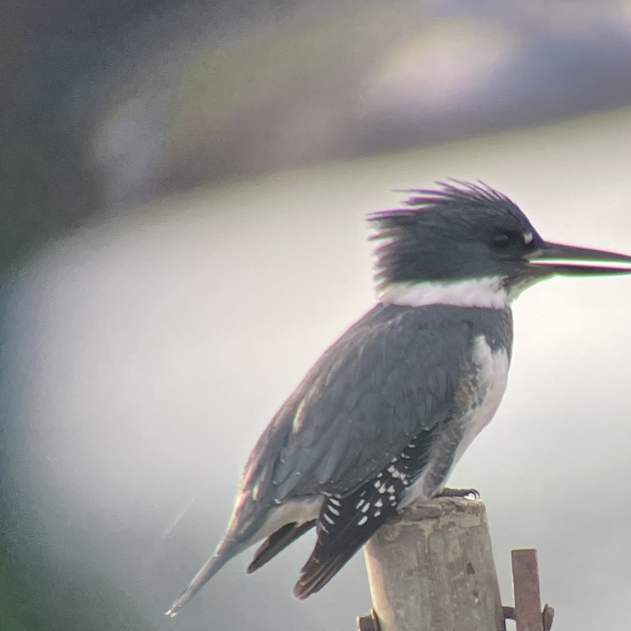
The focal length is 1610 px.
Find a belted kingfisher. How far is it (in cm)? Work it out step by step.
Location: (395, 380)
Opposite edges: (174, 612), (521, 210)
Size in the image = √((521 − 174)² + (612 − 210)²) = 531 px
Real size ≈ 24.0 cm
Depth = focal length × real size / size in the image = 1610 × 24.0 / 531 = 72.8 cm
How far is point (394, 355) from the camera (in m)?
0.726
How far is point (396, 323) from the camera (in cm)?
74.3
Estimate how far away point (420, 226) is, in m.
0.778
